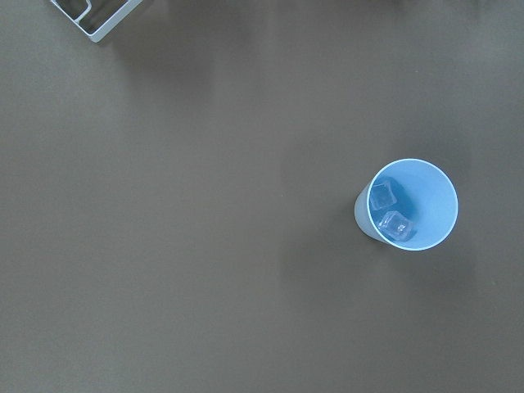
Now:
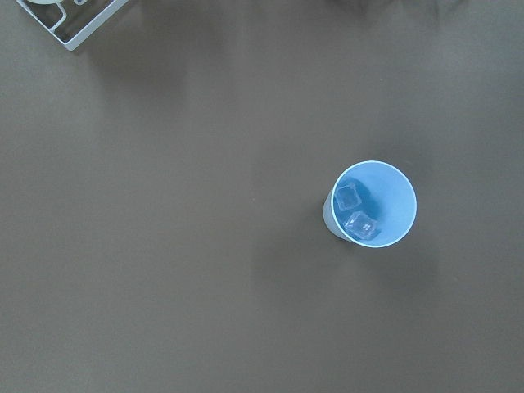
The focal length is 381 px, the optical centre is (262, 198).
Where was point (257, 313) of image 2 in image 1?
[285, 314]
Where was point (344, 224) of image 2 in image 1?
[377, 224]
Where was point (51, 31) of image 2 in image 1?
[76, 22]
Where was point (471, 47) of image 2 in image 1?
[513, 37]
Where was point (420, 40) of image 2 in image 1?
[459, 30]
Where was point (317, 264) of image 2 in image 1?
[347, 264]
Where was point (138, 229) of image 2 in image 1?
[164, 226]
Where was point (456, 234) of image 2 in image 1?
[495, 236]
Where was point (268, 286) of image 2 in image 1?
[296, 286]
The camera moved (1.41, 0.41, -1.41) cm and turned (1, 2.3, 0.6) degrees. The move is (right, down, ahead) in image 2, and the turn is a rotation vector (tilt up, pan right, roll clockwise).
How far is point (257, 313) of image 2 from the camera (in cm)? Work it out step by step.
Same point in image 1: (285, 314)
Lens distortion: small
With the camera's turn undone = (285, 314) rotated by (-1, -2.3, -0.6) degrees = (271, 321)
Shift in x = 271 - 257 = 14 px
Pixels from centre = 271 - 262 = 9 px
Depth = (focal length * move right - pixels from centre * move ahead) / shift = (381 * 1.41 - 9 * (-1.41)) / 14 = (537.21 - (-12.69)) / 14 = 549.9 / 14 = 39.3 cm
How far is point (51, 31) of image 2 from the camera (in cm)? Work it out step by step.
Same point in image 1: (76, 22)
Lens distortion: small
With the camera's turn undone = (76, 22) rotated by (-1, -2.3, -0.6) degrees = (56, 29)
Shift in x = 56 - 51 = 5 px, too small to triangulate
Depth: about 41.1 cm
